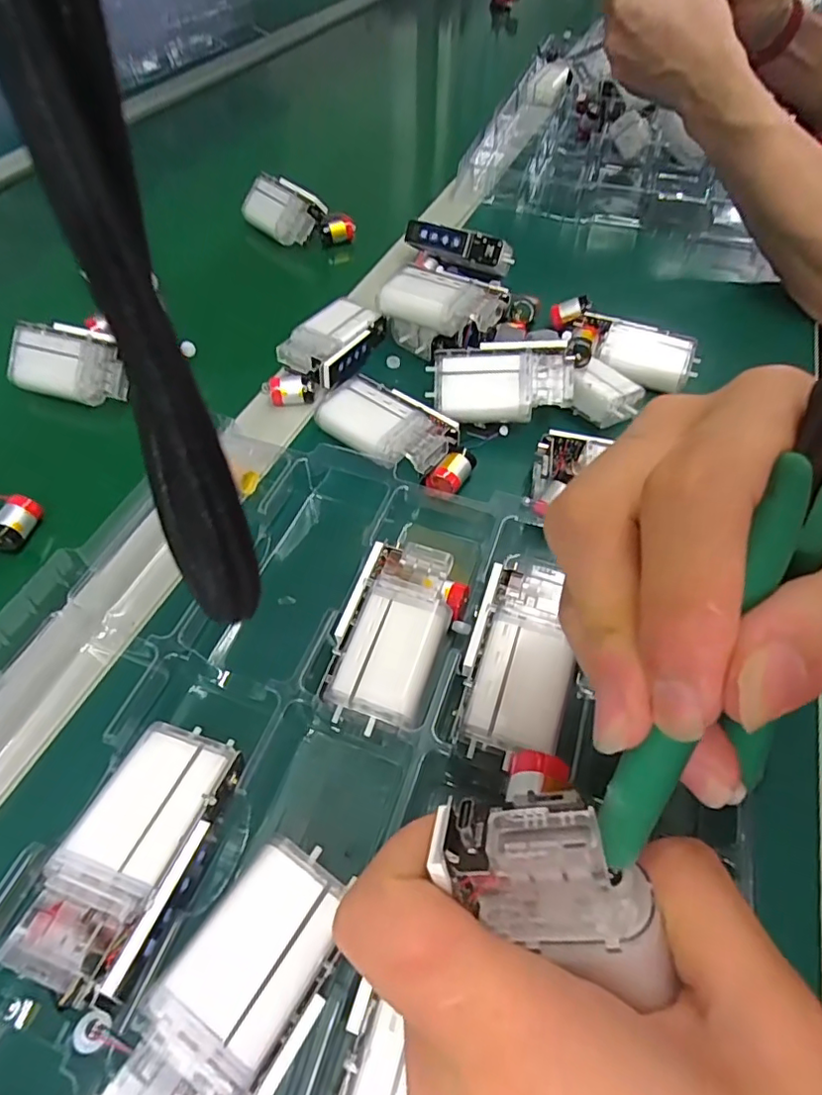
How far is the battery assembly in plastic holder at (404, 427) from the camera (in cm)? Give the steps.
Edge pixels: (325, 396), (471, 472)
Physical size ≈ 9.6 cm
Size in the image = √((471 - 325)² + (472 - 396)²) = 165 px
Focal length ≈ 550 px
Depth = focal length · physical size / size in the image = 550 · 9.6 / 165 = 32.0 cm
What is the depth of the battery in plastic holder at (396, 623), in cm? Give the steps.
Edge pixels: (414, 543), (336, 719)
Physical size ≈ 8.4 cm
Size in the image = √((414 - 336)² + (719 - 543)²) = 193 px
Depth = focal length · physical size / size in the image = 550 · 8.4 / 193 = 23.9 cm
